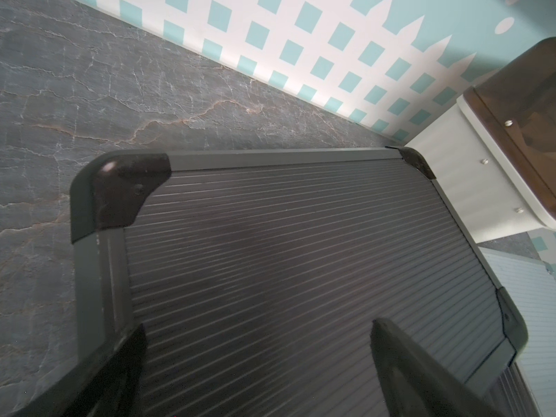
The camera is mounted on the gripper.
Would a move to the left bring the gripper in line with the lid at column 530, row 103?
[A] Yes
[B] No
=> [B]
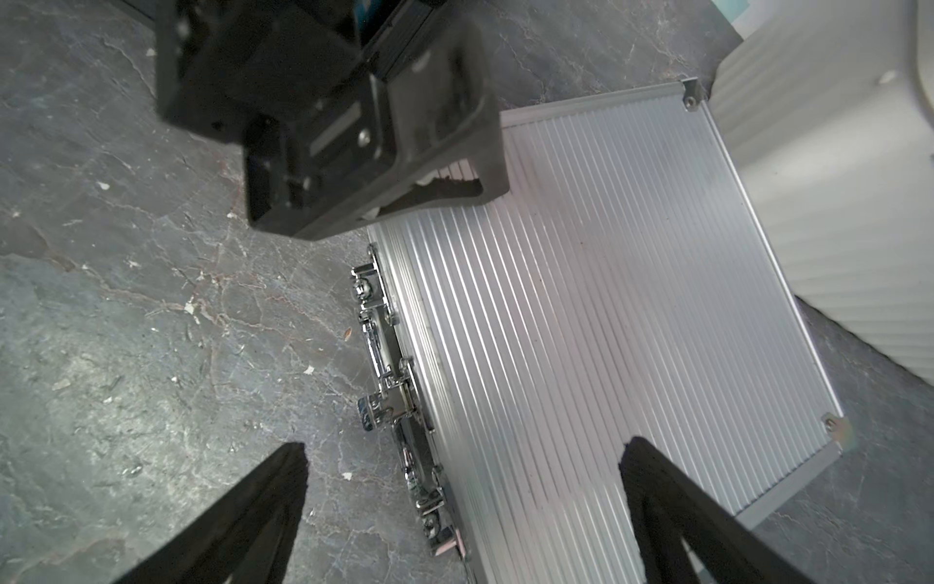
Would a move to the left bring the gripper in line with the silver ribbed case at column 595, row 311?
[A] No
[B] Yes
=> [A]
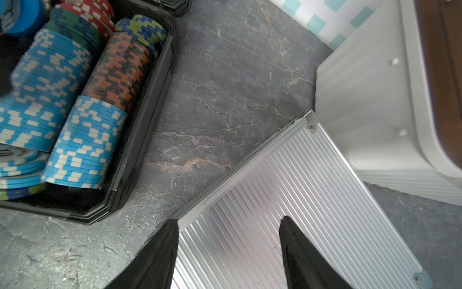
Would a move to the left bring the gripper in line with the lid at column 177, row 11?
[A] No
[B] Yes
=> [B]
